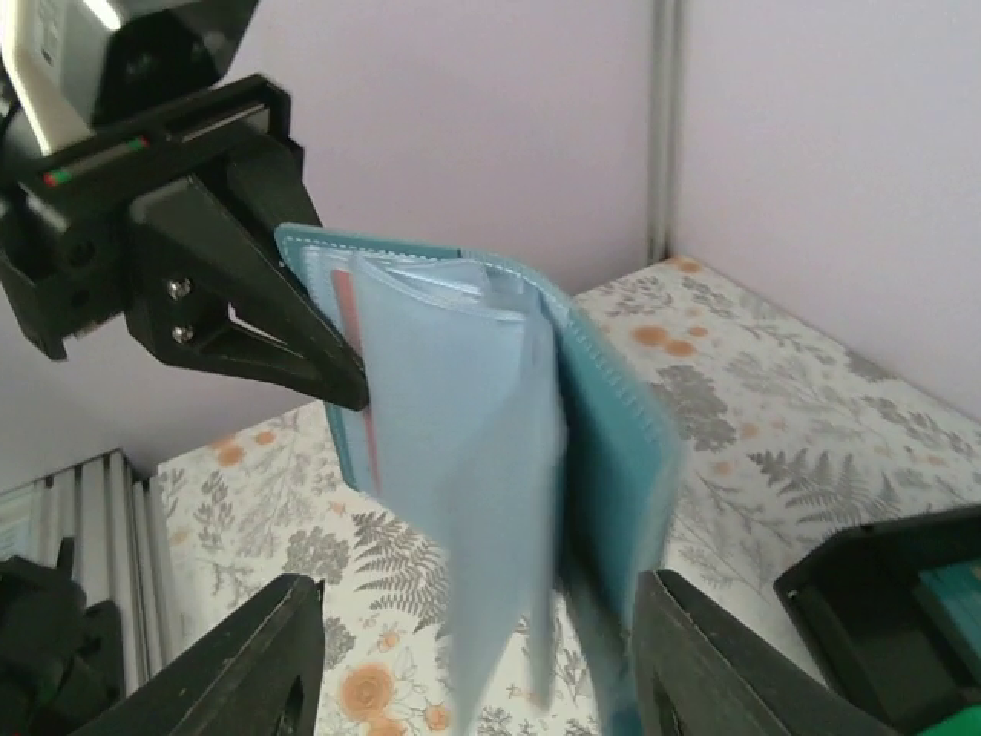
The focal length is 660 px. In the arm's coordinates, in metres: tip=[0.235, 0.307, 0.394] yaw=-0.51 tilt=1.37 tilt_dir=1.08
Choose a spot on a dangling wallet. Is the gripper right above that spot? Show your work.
Dangling wallet: at (524, 499)
Where the gripper would land: below the image
Gap right in the image ≈ 0.007 m
Gap up in the image ≈ 0.033 m
Image right, in the arm's axes = (cos(yaw), sin(yaw)) = (cos(-0.51), sin(-0.51)) = (0.873, -0.488)
Image up, in the arm's axes = (-sin(yaw), cos(yaw)) = (0.488, 0.873)
Move = gap right × image right + gap up × image up = 0.007 × (0.873, -0.488) + 0.033 × (0.488, 0.873) = (0.022, 0.025) m
Goal = tip + move = (0.235, 0.307) + (0.022, 0.025) = (0.257, 0.332) m
Distance to move = √(0.022² + 0.025²) = 0.033 m
Lined up (within 0.02 m)? 0.033 ≥ 0.02, so no
